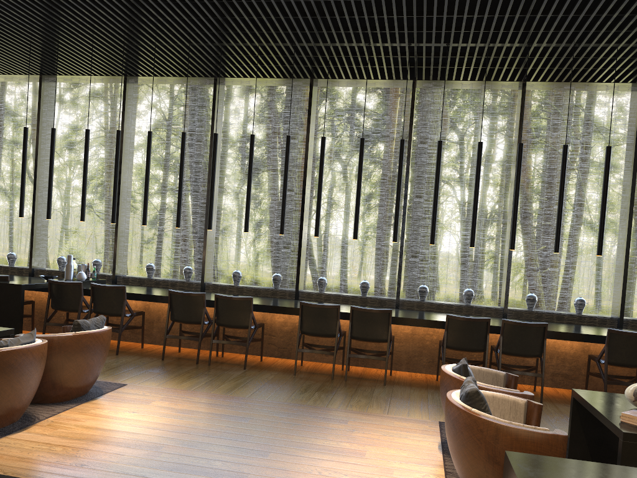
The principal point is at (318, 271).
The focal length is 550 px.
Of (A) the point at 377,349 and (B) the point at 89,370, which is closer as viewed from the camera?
(B) the point at 89,370

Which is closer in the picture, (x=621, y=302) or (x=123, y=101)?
(x=621, y=302)

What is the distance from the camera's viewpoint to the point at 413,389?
5.86 m

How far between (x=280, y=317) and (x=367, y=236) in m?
14.3

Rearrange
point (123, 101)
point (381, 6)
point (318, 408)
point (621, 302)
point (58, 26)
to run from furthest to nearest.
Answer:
point (123, 101) → point (621, 302) → point (58, 26) → point (381, 6) → point (318, 408)

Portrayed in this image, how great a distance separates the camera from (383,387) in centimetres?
587

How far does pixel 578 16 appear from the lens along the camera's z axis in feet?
18.4

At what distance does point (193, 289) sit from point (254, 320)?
251cm

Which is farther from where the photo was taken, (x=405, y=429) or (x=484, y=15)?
(x=484, y=15)

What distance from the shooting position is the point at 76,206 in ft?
29.3

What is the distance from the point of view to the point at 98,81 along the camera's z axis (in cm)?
883

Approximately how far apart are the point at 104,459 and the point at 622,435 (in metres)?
3.04

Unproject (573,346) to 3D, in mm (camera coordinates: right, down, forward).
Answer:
(2967, 870, 6415)

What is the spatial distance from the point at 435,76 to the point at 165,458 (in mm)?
6372

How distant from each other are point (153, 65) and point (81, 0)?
6.73 ft

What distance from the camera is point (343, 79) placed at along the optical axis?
8.05m

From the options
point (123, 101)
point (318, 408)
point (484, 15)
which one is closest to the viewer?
point (318, 408)

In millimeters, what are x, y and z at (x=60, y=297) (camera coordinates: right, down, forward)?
(-3180, 322, 6776)

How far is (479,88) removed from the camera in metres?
7.76

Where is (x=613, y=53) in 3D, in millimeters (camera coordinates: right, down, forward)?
(3420, -2529, 6380)

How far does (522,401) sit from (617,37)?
463 cm

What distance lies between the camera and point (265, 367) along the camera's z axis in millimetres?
6448

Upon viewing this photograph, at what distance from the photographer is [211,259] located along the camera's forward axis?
874 cm
